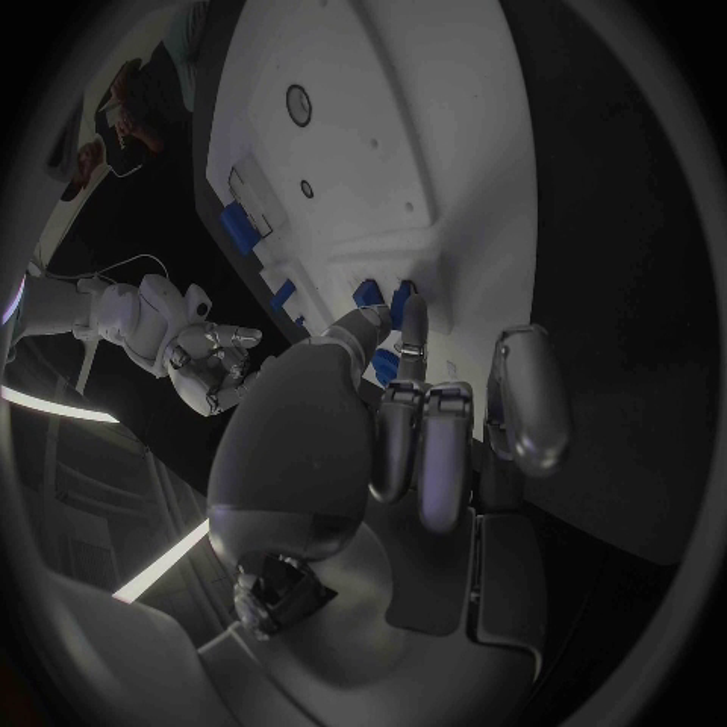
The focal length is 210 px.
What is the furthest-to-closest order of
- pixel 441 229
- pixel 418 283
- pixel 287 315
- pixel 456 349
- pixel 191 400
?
pixel 287 315 → pixel 191 400 → pixel 456 349 → pixel 418 283 → pixel 441 229

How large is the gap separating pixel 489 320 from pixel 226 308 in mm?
888

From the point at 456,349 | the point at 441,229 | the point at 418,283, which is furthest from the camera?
the point at 456,349

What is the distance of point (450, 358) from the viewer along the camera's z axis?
171mm

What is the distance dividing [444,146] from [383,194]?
39 millimetres

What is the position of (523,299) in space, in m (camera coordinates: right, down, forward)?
(0.088, -0.030, 0.092)

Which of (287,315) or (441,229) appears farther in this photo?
(287,315)

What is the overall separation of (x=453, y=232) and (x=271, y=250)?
25.8 centimetres

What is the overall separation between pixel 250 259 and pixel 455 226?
432mm

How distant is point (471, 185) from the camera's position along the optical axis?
0.07 m

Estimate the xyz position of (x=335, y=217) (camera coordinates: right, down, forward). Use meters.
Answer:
(-0.022, -0.085, 0.132)

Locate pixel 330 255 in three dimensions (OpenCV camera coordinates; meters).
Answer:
(-0.033, -0.084, 0.182)

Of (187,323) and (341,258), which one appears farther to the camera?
(187,323)

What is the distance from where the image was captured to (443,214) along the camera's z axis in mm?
93

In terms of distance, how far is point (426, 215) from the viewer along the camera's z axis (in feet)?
0.30

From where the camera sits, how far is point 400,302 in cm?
12.7

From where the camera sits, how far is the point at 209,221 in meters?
0.40

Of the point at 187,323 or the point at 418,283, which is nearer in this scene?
the point at 418,283

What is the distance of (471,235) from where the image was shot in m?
0.09

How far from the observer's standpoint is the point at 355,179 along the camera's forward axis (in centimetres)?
10.0

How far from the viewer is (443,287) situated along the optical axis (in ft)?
0.39

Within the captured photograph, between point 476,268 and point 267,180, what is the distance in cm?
19.5

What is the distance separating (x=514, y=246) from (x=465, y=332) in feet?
0.22
